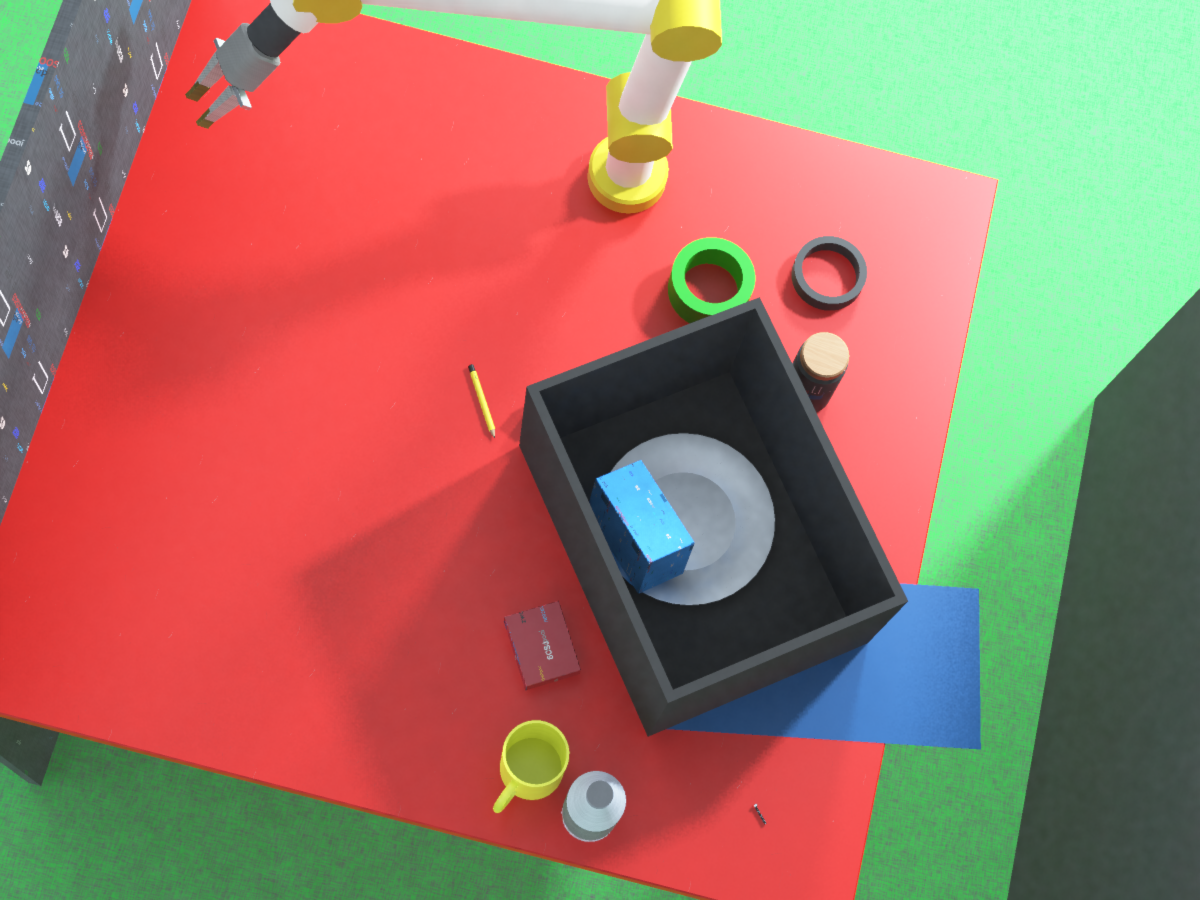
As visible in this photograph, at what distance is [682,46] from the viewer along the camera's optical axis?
7.133 feet

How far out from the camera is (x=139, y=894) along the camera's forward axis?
288.0cm

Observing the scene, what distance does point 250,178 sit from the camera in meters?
2.544

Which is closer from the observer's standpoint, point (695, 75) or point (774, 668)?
point (774, 668)

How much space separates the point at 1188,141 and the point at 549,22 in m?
1.621

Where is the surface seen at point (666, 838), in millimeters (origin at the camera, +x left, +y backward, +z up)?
(-79, -2321, -462)

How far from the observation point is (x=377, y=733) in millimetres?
2333

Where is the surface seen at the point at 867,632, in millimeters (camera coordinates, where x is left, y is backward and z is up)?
(-317, -2313, -216)

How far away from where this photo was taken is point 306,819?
293.3 centimetres

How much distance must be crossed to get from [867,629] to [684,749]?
0.883ft

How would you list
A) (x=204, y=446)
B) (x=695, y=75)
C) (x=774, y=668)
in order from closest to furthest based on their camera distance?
(x=774, y=668) < (x=204, y=446) < (x=695, y=75)

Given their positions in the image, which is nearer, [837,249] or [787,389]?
[787,389]

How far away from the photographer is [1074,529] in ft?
10.350

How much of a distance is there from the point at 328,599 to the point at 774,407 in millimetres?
592

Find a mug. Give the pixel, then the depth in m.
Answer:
(532, 762), 2.332 m

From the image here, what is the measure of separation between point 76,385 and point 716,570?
83.2 centimetres

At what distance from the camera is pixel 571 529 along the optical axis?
232.2 centimetres

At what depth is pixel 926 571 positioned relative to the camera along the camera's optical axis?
10.269ft
